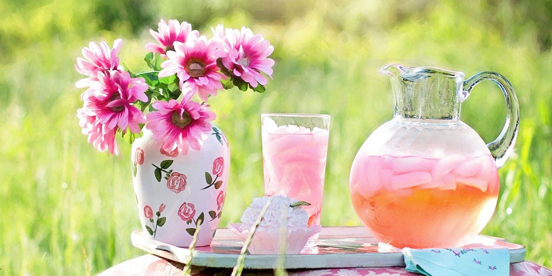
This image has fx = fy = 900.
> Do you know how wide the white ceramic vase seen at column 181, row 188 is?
119 millimetres
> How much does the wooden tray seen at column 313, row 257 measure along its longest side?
491 millimetres
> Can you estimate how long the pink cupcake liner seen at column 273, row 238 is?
106 millimetres
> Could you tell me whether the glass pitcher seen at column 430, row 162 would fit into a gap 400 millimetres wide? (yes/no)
yes
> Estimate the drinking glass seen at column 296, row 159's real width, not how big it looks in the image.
86 millimetres
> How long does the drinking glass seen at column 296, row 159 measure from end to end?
177 millimetres
